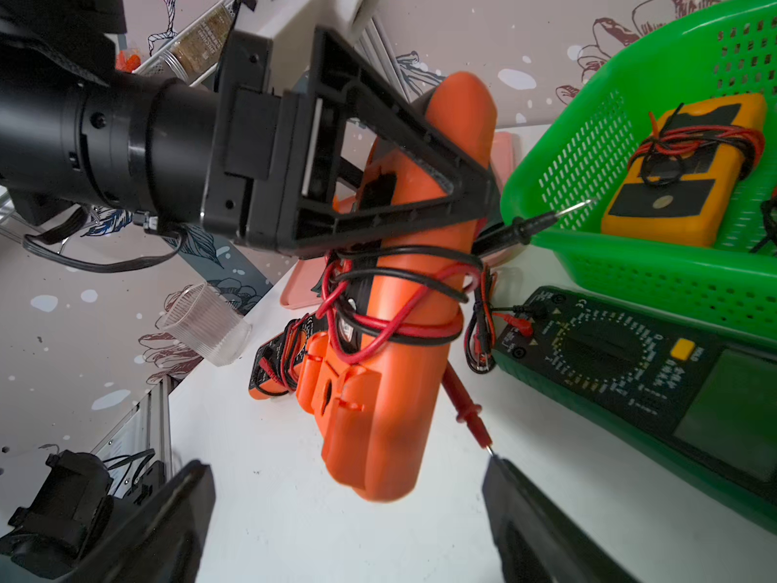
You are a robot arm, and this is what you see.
Q: From the camera's perspective, should a hand pushing the black meter sideways toward the gripper start on its left or right side?
A: right
Q: Someone sharing the camera's viewpoint is told to glance toward the green basket near (720, 49). With 12 o'clock straight ahead, should they glance nearer 3 o'clock or 9 o'clock?
A: 3 o'clock
Q: Within the frame, could more equal-width items be lined up side by side to the right of the black meter than to its left?
A: no
Q: Rotating the picture 90 degrees counterclockwise, which would sit farther right, the yellow multimeter or the black meter?
A: the black meter
Q: Assuming grippers parked at each side edge of the image and the closer one picks things up, will the right gripper pick up the green basket near (720, 49)?
A: yes
Q: Suppose the photo fades out column by column, beginning on the right. Is the yellow multimeter gone before the middle of the picture?
A: yes
